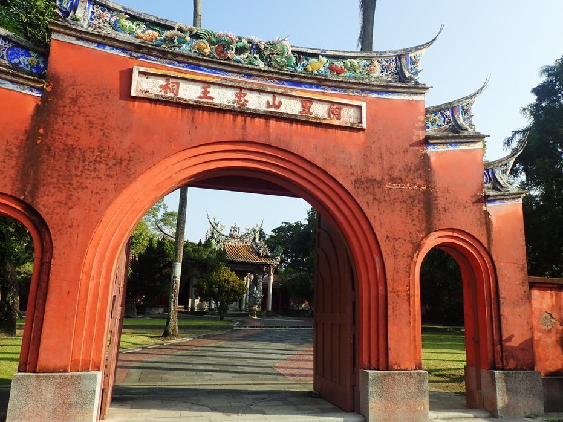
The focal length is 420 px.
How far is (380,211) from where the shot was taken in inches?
253

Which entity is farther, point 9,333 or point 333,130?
point 9,333

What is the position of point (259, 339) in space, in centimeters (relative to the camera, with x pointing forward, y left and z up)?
(1836, 94, -556)

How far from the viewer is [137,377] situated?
8.84 meters

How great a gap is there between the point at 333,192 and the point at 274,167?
3.21 feet

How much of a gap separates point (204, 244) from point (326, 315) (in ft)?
82.2

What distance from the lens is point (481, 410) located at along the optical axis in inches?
249

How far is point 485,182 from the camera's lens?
7107 millimetres

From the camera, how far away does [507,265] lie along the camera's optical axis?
665cm

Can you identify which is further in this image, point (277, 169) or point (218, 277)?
point (218, 277)

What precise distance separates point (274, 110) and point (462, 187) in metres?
3.28

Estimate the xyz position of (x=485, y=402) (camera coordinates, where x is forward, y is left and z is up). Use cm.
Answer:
(636, -311, -292)

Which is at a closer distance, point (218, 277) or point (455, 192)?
point (455, 192)

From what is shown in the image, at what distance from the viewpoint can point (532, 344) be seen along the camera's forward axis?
21.2ft

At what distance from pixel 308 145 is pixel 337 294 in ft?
8.42

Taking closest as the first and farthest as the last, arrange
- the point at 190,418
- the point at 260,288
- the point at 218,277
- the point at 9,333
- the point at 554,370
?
the point at 190,418 < the point at 554,370 < the point at 9,333 < the point at 218,277 < the point at 260,288

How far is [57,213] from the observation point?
530cm

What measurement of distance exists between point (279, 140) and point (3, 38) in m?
3.85

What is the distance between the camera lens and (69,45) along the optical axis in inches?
227

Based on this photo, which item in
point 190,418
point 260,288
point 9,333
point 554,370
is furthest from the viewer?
point 260,288

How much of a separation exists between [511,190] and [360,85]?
120 inches

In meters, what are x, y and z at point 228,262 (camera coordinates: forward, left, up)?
(31.97, 3.99, -3.89)

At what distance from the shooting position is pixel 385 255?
6.28m
